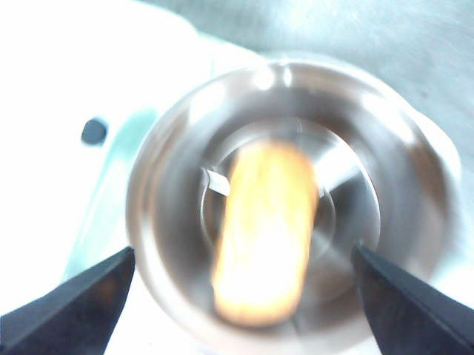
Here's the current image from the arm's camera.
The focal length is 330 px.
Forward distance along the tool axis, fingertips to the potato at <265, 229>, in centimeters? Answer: 4.1
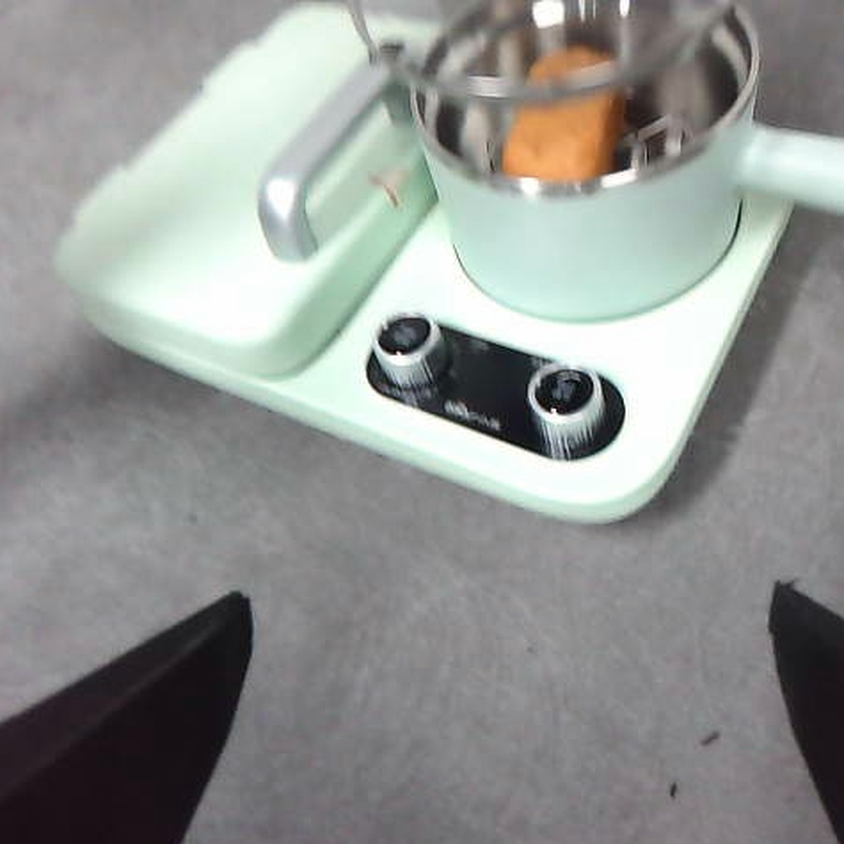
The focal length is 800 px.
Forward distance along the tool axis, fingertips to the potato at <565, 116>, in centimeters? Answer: 28.3
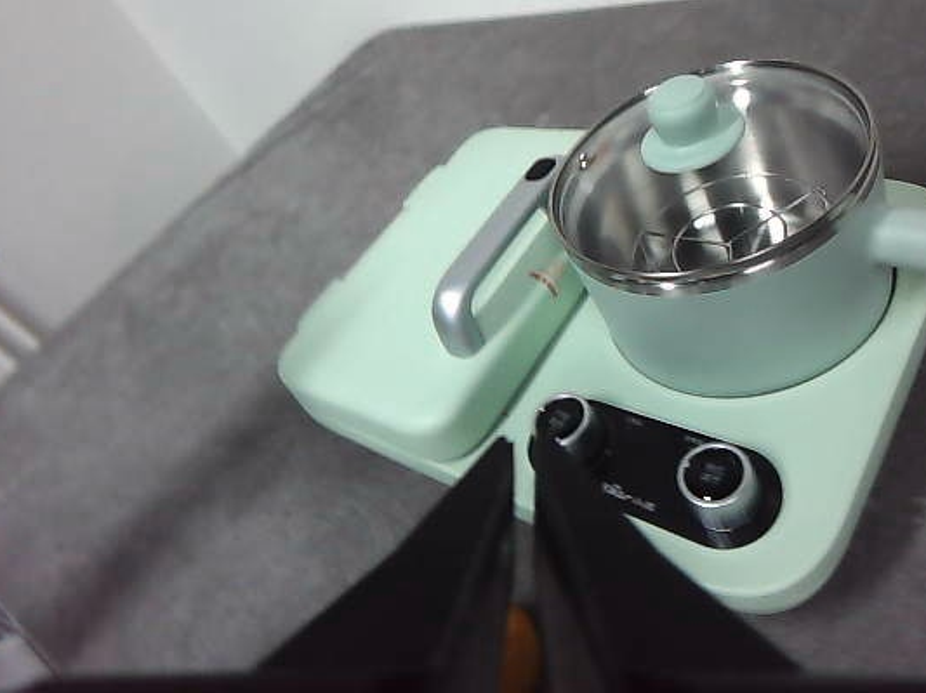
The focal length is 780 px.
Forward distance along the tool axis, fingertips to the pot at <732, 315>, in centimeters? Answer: 21.2
